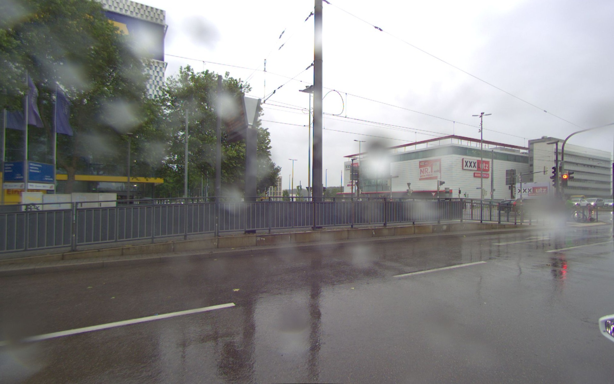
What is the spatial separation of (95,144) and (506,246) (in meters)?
35.6

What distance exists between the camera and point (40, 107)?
2913 centimetres

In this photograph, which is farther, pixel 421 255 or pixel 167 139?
pixel 167 139

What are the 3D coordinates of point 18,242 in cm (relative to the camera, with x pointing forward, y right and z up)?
(593, -548, -86)

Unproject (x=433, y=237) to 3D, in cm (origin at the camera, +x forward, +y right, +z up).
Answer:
(1067, 421, -141)

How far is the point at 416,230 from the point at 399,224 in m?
0.78

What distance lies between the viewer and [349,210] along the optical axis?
9993mm

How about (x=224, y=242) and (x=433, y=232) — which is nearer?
(x=224, y=242)

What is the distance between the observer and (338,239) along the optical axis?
9.11m

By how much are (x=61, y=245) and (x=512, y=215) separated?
1730 cm

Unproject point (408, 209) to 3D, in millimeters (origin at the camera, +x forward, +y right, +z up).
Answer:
(11334, 3564, -522)

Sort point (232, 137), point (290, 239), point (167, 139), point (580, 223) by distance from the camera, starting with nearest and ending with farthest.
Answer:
point (290, 239) < point (232, 137) < point (580, 223) < point (167, 139)

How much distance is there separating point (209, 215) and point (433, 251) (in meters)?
8.52

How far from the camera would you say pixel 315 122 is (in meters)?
9.90

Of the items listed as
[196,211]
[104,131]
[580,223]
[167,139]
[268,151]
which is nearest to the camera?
[196,211]

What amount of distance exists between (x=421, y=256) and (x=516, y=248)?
7329 mm

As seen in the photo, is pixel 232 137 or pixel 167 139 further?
pixel 167 139

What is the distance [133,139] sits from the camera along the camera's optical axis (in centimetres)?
2983

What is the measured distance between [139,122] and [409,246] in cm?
2734

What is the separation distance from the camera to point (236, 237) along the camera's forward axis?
795 centimetres

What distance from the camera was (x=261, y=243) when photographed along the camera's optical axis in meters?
8.27

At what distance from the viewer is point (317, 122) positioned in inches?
387

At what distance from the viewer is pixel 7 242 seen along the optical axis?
19.1 feet
